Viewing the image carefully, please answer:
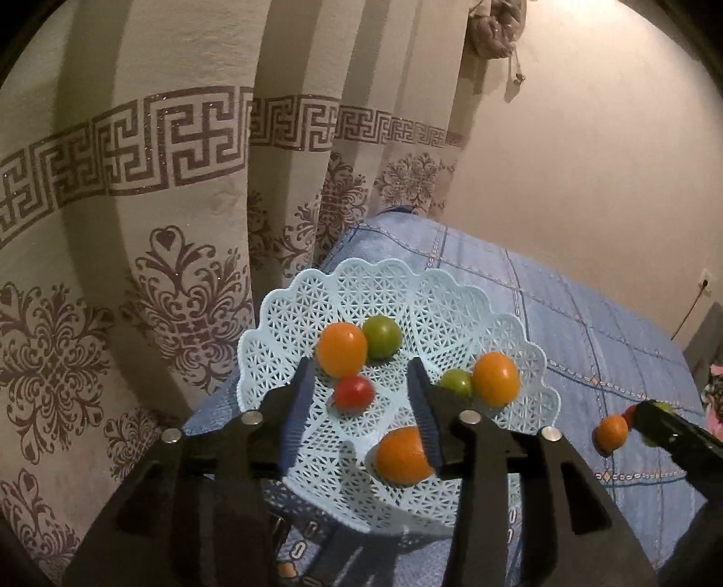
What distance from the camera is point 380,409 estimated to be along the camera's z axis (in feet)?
0.621

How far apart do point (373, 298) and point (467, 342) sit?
0.094 meters

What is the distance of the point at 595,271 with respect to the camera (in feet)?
2.923

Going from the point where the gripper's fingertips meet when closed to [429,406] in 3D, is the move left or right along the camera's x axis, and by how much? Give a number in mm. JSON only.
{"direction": "right", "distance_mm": 24}

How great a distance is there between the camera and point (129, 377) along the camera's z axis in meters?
0.182

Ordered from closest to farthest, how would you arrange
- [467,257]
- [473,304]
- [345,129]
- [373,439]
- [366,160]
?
[373,439]
[473,304]
[345,129]
[366,160]
[467,257]

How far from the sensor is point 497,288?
34.3 cm

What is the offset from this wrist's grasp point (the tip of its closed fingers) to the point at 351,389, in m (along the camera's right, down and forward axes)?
(-0.004, 0.026, 0.045)

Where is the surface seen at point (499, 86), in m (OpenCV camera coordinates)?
(0.539, -0.803, 0.737)

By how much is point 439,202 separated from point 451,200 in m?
0.056

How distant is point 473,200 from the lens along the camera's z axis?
101.7 cm

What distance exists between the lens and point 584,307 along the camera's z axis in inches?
14.62

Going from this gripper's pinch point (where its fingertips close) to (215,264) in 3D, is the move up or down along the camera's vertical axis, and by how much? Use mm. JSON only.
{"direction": "up", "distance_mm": 54}

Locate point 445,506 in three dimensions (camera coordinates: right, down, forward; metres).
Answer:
(0.047, 0.115, 0.114)

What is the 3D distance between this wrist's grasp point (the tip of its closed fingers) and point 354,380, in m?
0.054

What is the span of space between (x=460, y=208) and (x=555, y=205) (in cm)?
41.3

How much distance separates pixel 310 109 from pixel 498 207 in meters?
1.027

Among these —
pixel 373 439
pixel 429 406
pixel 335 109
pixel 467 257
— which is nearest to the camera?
pixel 429 406

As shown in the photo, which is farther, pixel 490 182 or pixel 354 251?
pixel 490 182

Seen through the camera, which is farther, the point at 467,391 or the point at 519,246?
the point at 519,246

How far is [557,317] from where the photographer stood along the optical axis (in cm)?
32.3

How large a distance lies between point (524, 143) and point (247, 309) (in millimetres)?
1120

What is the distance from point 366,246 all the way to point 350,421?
23.2 centimetres

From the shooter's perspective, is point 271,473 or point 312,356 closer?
point 271,473

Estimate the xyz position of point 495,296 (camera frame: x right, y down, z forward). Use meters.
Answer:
(0.173, 0.001, 0.325)

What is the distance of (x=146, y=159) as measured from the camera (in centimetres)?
9.2

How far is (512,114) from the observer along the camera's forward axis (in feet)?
2.546
